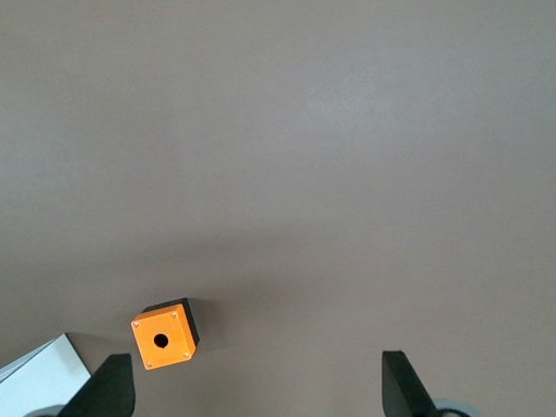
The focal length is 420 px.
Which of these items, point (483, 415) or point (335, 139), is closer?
point (335, 139)

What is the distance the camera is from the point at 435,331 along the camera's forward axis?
2.214 feet

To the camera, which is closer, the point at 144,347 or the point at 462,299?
the point at 144,347

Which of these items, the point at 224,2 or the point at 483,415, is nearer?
the point at 224,2

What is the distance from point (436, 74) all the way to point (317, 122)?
0.630 ft

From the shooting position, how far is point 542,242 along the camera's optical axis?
65.2 centimetres

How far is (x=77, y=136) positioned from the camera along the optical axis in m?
0.653

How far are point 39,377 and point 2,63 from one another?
466mm

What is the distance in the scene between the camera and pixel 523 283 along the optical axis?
0.661 m

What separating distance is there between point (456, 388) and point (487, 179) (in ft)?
1.128

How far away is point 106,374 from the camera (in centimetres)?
13.1

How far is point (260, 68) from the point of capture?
633 mm

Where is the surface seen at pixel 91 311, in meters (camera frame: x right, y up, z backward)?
(-0.301, -0.166, -0.684)

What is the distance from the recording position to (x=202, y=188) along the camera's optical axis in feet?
2.157

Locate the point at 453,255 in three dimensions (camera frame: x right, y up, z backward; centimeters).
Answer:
(27.7, -7.5, -65.9)

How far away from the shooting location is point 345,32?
0.622 m

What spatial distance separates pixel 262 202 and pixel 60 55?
0.379m

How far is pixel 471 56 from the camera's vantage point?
62.1cm

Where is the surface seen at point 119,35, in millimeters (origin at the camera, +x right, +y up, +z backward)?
(-237, 260, -632)

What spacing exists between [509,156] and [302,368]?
0.467 meters

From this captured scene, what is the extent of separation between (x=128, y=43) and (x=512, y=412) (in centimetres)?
85.0
